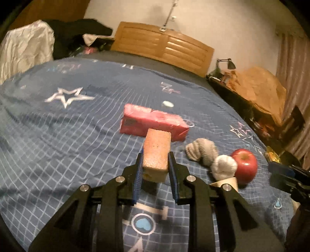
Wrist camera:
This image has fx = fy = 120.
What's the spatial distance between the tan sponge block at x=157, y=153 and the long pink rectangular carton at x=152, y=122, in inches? 3.9 inches
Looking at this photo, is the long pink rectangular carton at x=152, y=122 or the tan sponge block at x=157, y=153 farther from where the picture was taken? The long pink rectangular carton
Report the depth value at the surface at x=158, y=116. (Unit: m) 0.225 meters
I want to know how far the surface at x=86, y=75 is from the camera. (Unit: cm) 40.5 centimeters
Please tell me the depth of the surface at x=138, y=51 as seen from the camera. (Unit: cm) 144.2 centimeters
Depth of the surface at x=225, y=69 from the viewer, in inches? 57.3 inches
